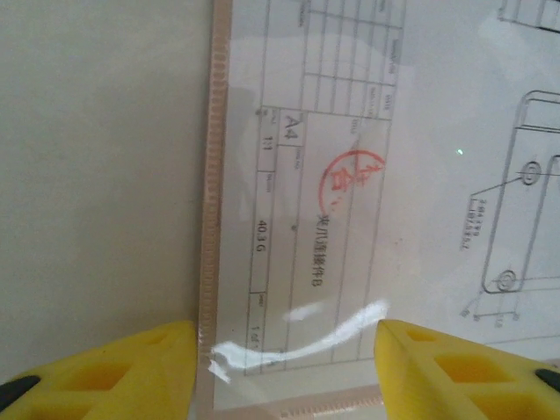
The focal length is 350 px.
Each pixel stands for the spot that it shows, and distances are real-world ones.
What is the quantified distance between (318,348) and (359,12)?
0.104m

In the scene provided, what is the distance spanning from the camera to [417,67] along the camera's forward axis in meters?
0.101

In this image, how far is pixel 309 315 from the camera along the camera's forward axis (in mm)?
112

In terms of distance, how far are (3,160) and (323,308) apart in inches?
3.77

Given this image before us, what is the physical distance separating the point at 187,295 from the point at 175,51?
6.5cm

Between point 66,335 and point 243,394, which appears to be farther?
point 243,394

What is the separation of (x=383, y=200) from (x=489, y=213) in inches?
1.78

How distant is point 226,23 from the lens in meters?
0.084

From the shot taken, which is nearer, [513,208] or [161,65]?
[161,65]

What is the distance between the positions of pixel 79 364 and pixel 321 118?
0.082 metres

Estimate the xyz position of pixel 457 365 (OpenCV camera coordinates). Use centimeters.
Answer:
(3.7, 3.3, 7.2)

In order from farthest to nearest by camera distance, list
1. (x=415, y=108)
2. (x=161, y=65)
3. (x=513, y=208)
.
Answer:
(x=513, y=208), (x=415, y=108), (x=161, y=65)

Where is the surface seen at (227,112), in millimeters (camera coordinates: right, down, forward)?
(-14, -25, 89)

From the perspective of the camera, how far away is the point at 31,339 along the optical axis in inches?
3.51

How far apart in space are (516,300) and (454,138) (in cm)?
7.7

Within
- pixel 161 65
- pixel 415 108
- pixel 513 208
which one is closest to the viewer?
pixel 161 65

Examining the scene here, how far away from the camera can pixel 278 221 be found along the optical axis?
0.101 meters

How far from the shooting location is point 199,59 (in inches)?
3.33

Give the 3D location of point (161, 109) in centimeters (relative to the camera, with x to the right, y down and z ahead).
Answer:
(-2.9, -2.5, 8.5)

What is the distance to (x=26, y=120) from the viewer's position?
78 mm

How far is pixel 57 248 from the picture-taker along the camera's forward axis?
8.6cm

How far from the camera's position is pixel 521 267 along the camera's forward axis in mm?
136

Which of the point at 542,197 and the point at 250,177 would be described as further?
the point at 542,197
